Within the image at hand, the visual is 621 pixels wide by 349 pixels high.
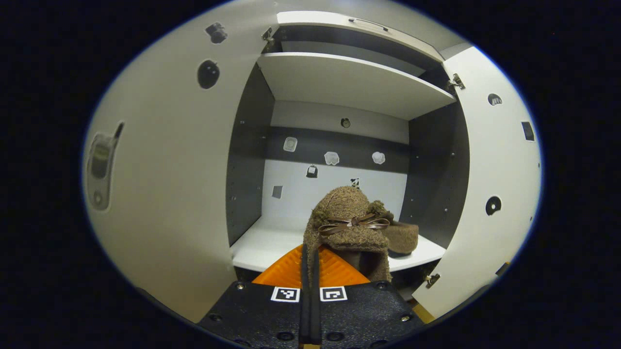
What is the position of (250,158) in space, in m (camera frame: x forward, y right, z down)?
(0.330, -0.138, -0.051)

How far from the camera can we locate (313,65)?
249 mm

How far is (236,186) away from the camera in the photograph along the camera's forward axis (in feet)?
0.907

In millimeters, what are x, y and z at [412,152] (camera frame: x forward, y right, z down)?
(441, 347, -100)

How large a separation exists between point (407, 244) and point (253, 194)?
0.379 metres

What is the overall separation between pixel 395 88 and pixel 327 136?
0.258m

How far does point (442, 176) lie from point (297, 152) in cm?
42.2

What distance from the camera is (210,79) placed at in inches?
4.09

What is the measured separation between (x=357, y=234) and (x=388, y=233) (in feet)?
0.647

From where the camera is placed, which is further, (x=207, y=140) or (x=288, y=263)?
(x=207, y=140)

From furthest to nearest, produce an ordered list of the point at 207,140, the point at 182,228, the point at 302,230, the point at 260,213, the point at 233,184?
the point at 260,213 > the point at 302,230 > the point at 233,184 > the point at 207,140 > the point at 182,228

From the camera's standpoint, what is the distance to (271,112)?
0.432 m

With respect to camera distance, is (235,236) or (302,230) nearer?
(235,236)

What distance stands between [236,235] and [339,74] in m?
0.459

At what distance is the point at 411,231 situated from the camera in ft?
0.748

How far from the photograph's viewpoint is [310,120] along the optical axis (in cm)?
45.2

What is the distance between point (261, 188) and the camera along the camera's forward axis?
450mm

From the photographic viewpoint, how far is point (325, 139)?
1.496ft

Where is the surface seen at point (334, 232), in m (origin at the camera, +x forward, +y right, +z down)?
(0.129, 0.021, 0.055)

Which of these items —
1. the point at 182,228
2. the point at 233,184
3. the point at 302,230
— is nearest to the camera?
the point at 182,228

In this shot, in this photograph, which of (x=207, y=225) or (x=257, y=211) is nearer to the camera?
(x=207, y=225)

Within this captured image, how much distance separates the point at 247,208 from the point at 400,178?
479mm

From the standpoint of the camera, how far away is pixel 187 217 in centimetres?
11.2
